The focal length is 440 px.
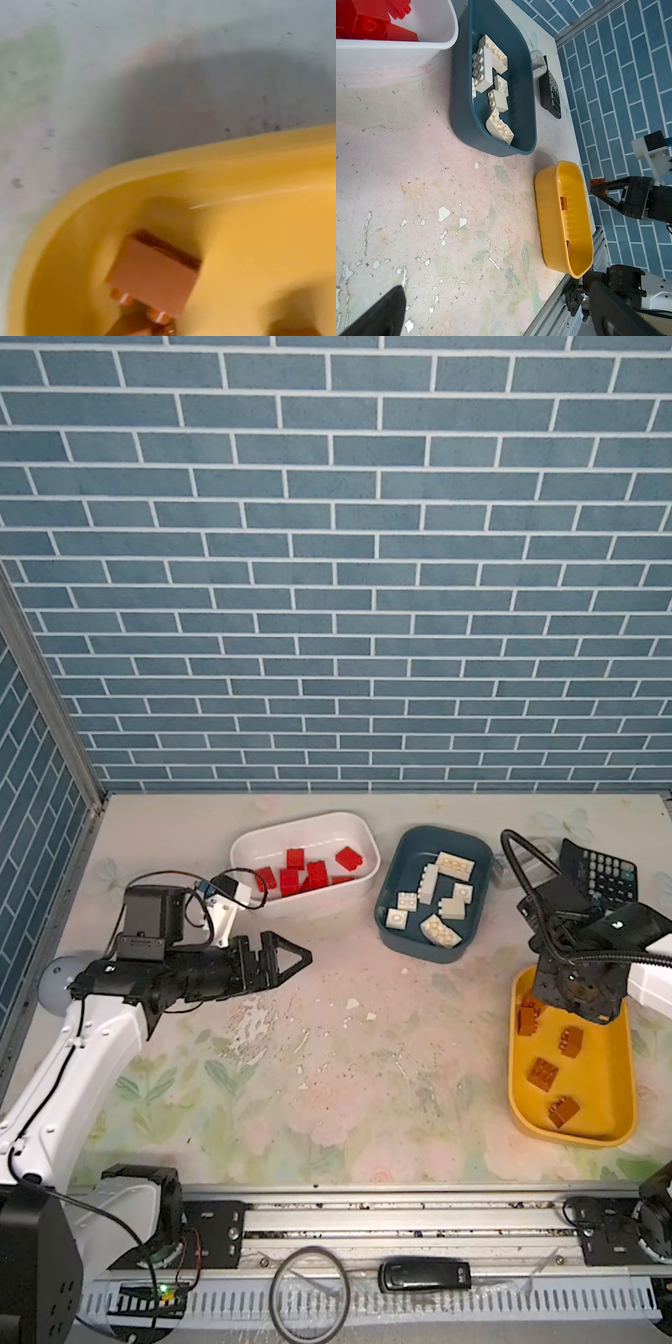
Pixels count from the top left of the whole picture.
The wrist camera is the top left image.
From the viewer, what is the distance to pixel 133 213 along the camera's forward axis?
0.199 m

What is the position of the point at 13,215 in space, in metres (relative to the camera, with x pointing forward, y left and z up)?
(0.211, 0.067, -0.022)

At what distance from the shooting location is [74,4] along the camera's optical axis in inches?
8.36

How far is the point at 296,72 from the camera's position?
202mm

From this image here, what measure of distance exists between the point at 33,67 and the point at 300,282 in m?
0.149

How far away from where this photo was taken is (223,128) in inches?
8.04

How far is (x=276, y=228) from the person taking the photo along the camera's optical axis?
196 millimetres

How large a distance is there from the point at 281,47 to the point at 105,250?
0.115 m

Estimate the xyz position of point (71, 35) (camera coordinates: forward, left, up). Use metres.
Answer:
(0.212, 0.039, 0.052)

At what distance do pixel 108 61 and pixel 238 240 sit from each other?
0.306 feet

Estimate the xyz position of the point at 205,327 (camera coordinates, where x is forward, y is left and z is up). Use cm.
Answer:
(19.7, -1.8, -6.9)

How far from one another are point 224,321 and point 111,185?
9.2 centimetres

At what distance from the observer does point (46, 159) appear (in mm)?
211

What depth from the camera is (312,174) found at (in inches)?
7.51

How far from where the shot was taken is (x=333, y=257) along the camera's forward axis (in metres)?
0.193

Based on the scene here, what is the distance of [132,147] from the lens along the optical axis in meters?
0.207

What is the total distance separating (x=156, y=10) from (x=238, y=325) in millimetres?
136
